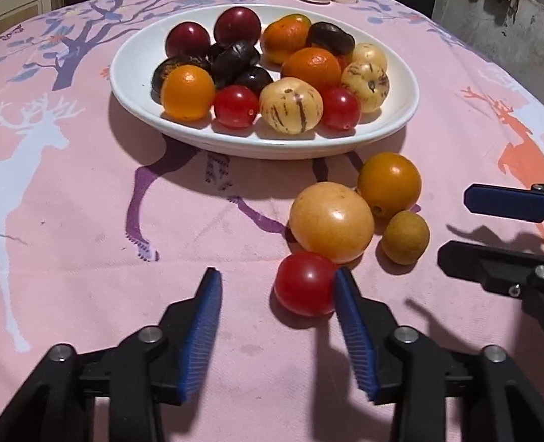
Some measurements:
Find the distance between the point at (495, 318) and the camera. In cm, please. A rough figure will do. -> Somewhere near 14 centimetres.
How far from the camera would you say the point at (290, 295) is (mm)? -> The depth is 127 millimetres.
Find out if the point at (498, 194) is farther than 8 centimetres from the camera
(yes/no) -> Yes
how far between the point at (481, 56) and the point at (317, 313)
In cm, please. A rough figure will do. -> It's about 54 centimetres.
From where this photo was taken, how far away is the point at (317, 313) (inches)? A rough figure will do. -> The camera is 5 inches from the point at (317, 313).
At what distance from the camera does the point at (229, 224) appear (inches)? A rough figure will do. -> Estimated at 7 inches.
